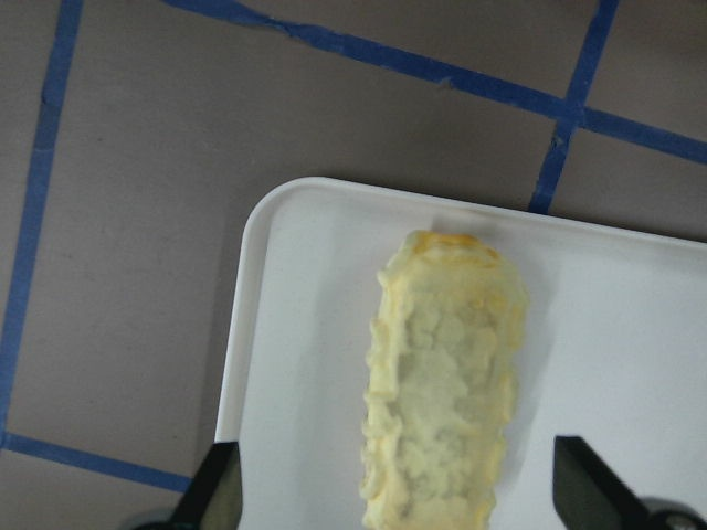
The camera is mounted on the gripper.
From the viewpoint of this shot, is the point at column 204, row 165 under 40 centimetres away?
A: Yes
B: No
A

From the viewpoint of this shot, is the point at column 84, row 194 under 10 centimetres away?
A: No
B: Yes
A

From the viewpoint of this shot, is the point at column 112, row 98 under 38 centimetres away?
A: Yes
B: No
A

